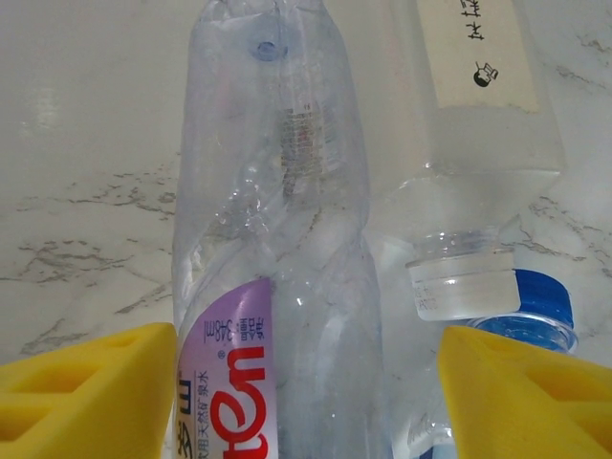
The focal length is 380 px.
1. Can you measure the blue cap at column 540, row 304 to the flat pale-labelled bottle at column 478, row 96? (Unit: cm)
~6.4 centimetres
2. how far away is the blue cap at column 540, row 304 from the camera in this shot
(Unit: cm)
~11.0 centimetres
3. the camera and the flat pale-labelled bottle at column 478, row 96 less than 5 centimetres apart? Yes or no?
no
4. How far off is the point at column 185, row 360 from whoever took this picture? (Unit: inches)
~3.0 inches
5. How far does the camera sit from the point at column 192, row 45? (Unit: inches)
~5.7 inches
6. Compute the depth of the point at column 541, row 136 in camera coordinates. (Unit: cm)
~10.3 centimetres
